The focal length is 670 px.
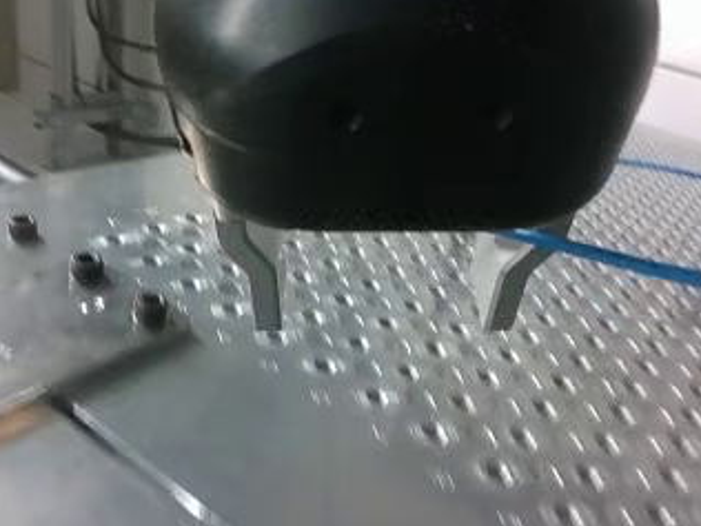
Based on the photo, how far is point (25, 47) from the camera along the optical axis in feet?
7.835

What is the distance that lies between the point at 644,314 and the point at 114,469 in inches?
9.28

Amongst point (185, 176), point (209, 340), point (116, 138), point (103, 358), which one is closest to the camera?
point (103, 358)

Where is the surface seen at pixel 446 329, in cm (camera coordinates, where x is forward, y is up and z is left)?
(25.0, -2.5, -3.6)

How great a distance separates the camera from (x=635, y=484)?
0.637ft

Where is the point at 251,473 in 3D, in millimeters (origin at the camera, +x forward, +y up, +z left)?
(164, -52, 24)

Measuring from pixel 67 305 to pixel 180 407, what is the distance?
0.053m

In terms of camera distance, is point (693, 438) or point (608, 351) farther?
point (608, 351)

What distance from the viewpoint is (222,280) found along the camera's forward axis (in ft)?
0.809

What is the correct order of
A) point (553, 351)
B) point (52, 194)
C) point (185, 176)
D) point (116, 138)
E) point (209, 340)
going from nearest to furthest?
point (209, 340), point (553, 351), point (52, 194), point (185, 176), point (116, 138)

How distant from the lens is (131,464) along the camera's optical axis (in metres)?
0.159

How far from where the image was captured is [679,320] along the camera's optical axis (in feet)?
0.990

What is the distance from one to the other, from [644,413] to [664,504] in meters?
0.044

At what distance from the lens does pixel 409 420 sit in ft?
0.649

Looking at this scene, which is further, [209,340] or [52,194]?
[52,194]

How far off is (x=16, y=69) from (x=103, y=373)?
261.1 centimetres

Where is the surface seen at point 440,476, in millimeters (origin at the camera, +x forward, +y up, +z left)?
(179, -57, -24)

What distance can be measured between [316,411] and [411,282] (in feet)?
0.325

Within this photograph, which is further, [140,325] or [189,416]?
[140,325]

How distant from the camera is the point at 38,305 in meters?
0.200

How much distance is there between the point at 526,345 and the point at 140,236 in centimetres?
15.4

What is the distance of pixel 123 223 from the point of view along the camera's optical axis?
0.888 feet

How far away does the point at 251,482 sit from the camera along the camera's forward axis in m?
0.162
